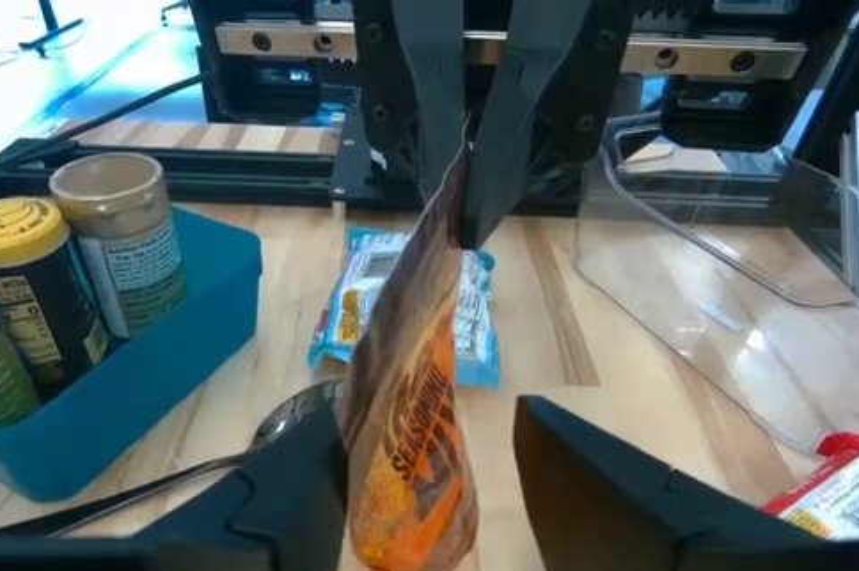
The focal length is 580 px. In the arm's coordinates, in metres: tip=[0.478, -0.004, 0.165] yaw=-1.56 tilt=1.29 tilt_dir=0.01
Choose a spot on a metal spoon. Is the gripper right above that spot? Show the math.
Metal spoon: pixel (55, 524)
Going straight down, the gripper lands at: (442, 425)
Offset right in the image ≈ -0.170 m
Offset up in the image ≈ 0.088 m, after correcting for the viewing angle (in raw pixels, the point is below the landing spot)
Image right, in the arm's axes = (cos(yaw), sin(yaw)) = (cos(-1.56), sin(-1.56)) = (0.011, -1.000)
Image up, in the arm's axes = (-sin(yaw), cos(yaw)) = (1.000, 0.011)
Move = offset right × image right + offset up × image up = -0.170 × (0.011, -1.000) + 0.088 × (1.000, 0.011) = (0.086, 0.171) m
Goal = tip + move = (0.478, -0.004) + (0.086, 0.171) = (0.564, 0.167) m
Distance to move = √(0.086² + 0.171²) = 0.191 m
Lined up (within 0.02 m)? 0.191 ≥ 0.02, so no
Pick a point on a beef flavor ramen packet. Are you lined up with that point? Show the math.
Beef flavor ramen packet: pixel (375, 245)
Going straight down, the gripper lands at: (442, 425)
Offset right in the image ≈ -0.021 m
Offset up in the image ≈ 0.286 m
Image right, in the arm's axes = (cos(yaw), sin(yaw)) = (cos(-1.56), sin(-1.56)) = (0.011, -1.000)
Image up, in the arm's axes = (-sin(yaw), cos(yaw)) = (1.000, 0.011)
Move = offset right × image right + offset up × image up = -0.021 × (0.011, -1.000) + 0.286 × (1.000, 0.011) = (0.286, 0.024) m
Goal = tip + move = (0.478, -0.004) + (0.286, 0.024) = (0.764, 0.020) m
Distance to move = √(0.286² + 0.024²) = 0.287 m
Lined up (within 0.02 m)? 0.287 ≥ 0.02, so no
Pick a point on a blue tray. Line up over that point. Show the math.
Blue tray: pixel (43, 454)
Going straight down, the gripper lands at: (442, 425)
Offset right in the image ≈ -0.167 m
Offset up in the image ≈ 0.097 m, after correcting for the viewing angle (in raw pixels, the point is below the landing spot)
Image right, in the arm's axes = (cos(yaw), sin(yaw)) = (cos(-1.56), sin(-1.56)) = (0.011, -1.000)
Image up, in the arm's axes = (-sin(yaw), cos(yaw)) = (1.000, 0.011)
Move = offset right × image right + offset up × image up = -0.167 × (0.011, -1.000) + 0.097 × (1.000, 0.011) = (0.095, 0.168) m
Goal = tip + move = (0.478, -0.004) + (0.095, 0.168) = (0.573, 0.164) m
Distance to move = √(0.095² + 0.168²) = 0.193 m
Lined up to begin with (within 0.02 m)? 0.193 ≥ 0.02, so no
